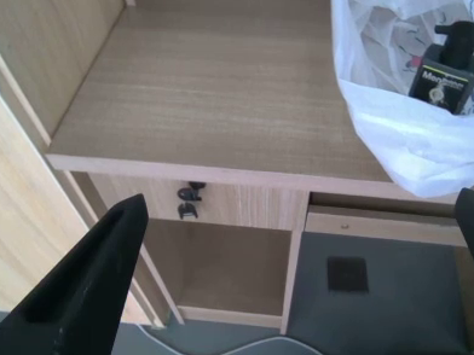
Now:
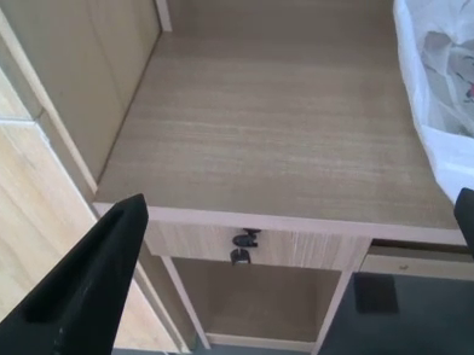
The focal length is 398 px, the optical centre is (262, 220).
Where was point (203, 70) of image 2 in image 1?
[161, 40]
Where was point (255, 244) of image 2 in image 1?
[199, 198]
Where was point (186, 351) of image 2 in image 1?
[160, 326]
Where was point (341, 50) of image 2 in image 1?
[294, 24]
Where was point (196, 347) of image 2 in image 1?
[170, 321]
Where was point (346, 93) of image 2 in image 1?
[293, 62]
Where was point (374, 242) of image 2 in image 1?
[312, 197]
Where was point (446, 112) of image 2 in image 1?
[381, 78]
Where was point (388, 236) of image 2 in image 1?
[323, 189]
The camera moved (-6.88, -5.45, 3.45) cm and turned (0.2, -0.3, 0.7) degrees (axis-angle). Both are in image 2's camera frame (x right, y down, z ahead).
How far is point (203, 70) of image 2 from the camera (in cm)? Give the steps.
Match in image 1: (161, 40)
Lens distortion: small
Without the rotation = (161, 40) rotated by (-0.2, 0.3, -0.7) degrees = (161, 43)
Parallax in x = 161 − 203 = -42 px
Pixels from centre = 161 − 262 = -101 px
Depth = (focal length × move right − pixels from centre × move ahead) / parallax = (398 × (-6.88) − (-101) × 3.45) / (-42) = (-2738.24 − (-348.45)) / (-42) = -2389.79 / (-42) = 56.9 cm
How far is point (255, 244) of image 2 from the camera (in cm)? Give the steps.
Match in image 1: (199, 198)
Lens distortion: small
Without the rotation = (199, 198) rotated by (-0.2, 0.3, -0.7) degrees = (201, 200)
Parallax in x = 201 − 255 = -54 px
Pixels from centre = 201 − 262 = -61 px
Depth = (focal length × move right − pixels from centre × move ahead) / parallax = (398 × (-6.88) − (-61) × 3.45) / (-54) = (-2738.24 − (-210.45)) / (-54) = -2527.79 / (-54) = 46.8 cm
